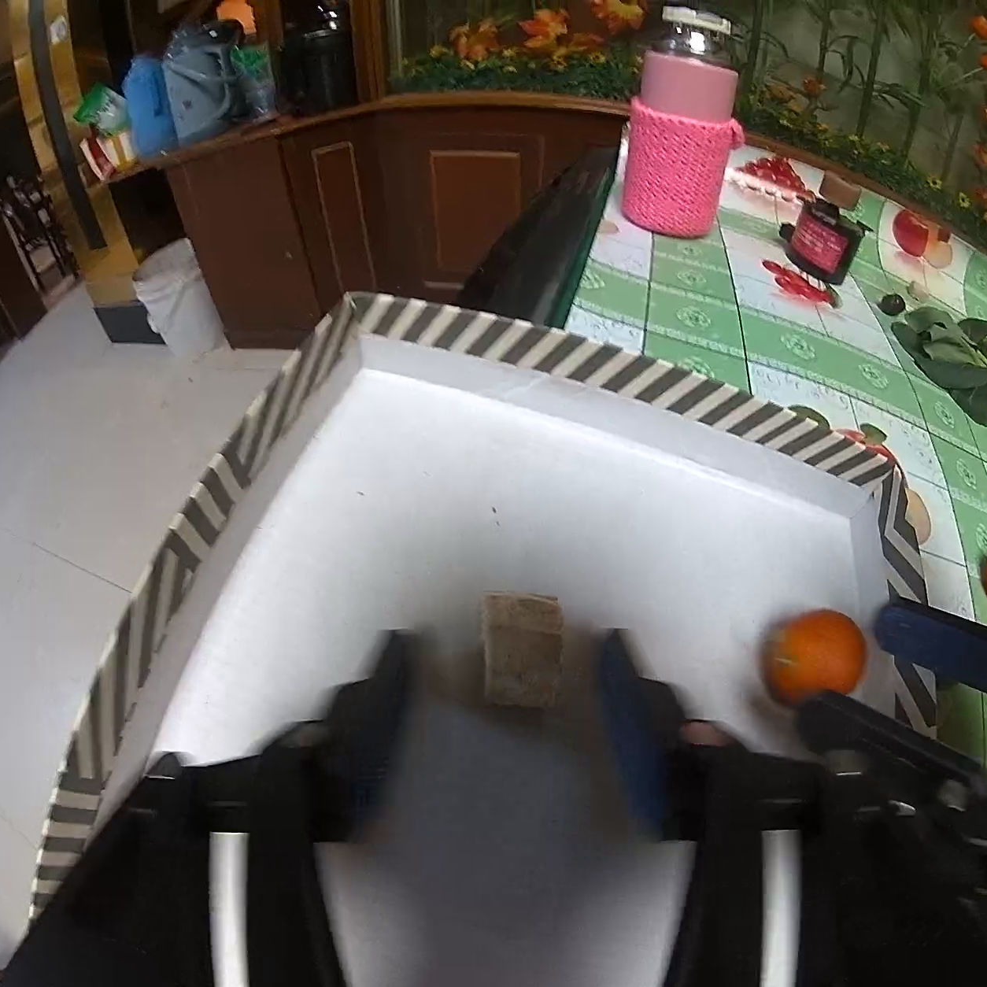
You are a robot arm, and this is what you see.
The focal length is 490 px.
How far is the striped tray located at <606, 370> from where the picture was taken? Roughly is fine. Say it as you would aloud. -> Sixteen centimetres
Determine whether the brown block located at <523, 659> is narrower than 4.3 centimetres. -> Yes
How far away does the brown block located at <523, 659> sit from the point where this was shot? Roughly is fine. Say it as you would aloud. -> Eleven centimetres
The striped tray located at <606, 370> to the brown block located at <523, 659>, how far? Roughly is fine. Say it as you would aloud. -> Ten centimetres
